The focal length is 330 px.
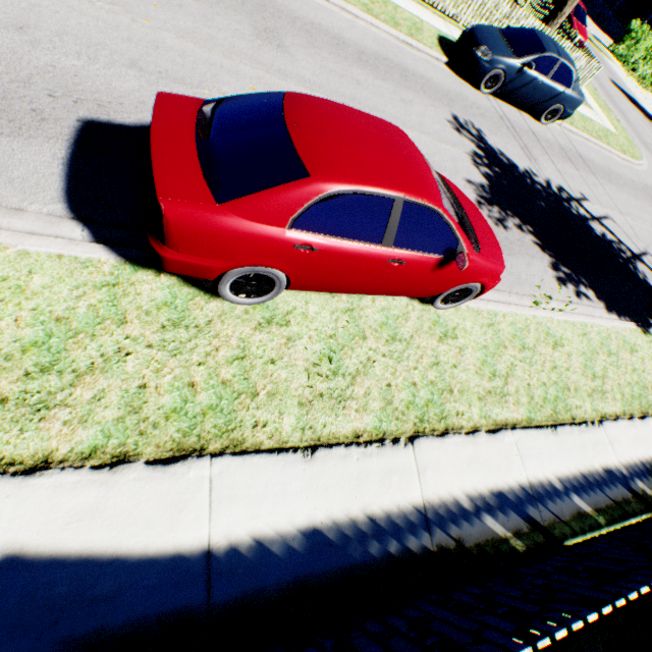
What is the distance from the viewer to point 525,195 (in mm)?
8469

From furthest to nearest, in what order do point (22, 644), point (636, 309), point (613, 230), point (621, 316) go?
point (613, 230) > point (636, 309) > point (621, 316) > point (22, 644)

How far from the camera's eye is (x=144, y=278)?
335 centimetres

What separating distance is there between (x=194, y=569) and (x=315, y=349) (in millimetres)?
2258

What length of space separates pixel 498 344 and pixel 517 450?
1.62 m

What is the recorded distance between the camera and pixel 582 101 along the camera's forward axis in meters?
11.2

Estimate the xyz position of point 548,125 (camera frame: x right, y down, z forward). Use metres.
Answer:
(8.24, -7.41, 12.06)

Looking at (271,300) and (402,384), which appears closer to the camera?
(271,300)

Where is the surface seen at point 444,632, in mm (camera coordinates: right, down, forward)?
(896, 2311, 2461)

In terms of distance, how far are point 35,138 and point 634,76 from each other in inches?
1788

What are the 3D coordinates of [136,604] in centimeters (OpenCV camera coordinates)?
(-136, 200, 234)

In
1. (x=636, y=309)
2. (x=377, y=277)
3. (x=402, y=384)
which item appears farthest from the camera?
(x=636, y=309)

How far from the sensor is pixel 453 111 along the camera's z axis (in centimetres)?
886

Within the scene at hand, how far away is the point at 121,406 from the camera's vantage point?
2.80m

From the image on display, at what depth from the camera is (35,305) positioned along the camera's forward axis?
2855 millimetres

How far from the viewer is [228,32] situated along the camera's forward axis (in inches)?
238

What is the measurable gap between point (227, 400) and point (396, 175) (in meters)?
2.75

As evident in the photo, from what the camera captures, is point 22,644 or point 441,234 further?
point 441,234

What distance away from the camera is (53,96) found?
3938 millimetres

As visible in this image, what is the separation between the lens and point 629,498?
197 inches

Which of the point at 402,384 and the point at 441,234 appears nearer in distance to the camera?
the point at 441,234

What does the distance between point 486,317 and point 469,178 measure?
3934 mm

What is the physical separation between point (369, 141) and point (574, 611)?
439 cm
